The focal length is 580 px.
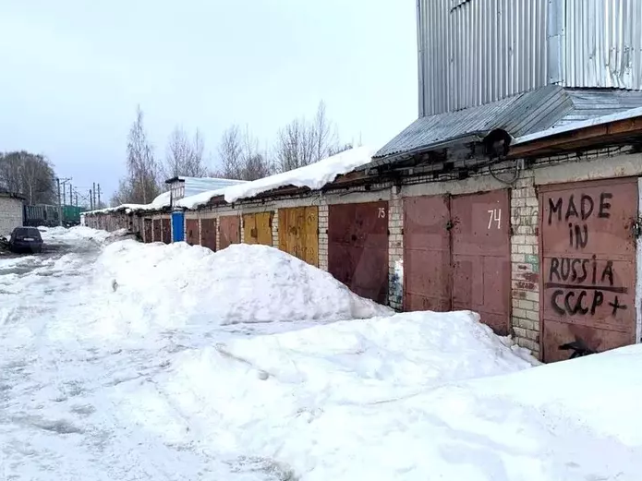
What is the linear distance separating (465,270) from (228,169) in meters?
45.1

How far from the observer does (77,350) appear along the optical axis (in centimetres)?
827

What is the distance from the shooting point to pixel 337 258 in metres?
13.4

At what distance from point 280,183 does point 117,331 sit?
6.04 meters

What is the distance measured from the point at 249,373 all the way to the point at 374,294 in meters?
6.48

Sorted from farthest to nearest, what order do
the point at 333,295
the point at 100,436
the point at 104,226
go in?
the point at 104,226
the point at 333,295
the point at 100,436

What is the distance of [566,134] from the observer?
22.4ft

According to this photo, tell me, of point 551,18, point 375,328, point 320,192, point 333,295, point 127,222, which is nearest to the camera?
point 375,328

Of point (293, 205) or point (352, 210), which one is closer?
point (352, 210)

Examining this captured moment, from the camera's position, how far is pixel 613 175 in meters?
6.89

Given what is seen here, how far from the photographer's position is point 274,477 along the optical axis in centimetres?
404

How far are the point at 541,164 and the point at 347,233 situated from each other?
567cm

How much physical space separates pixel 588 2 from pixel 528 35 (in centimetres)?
91

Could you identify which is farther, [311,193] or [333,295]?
[311,193]

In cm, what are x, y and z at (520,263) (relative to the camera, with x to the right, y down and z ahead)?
(277, 33, 830)

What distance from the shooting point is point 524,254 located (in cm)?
825

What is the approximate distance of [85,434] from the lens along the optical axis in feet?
16.1

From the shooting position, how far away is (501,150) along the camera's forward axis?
323 inches

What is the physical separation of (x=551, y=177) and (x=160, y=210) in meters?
27.9

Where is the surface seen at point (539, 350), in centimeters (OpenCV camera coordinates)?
(293, 148, 791)

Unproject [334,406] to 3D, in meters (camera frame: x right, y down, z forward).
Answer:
(0.11, 1.39, 4.83)

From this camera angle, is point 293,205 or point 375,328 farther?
point 293,205

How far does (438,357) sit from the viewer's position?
21.4 feet
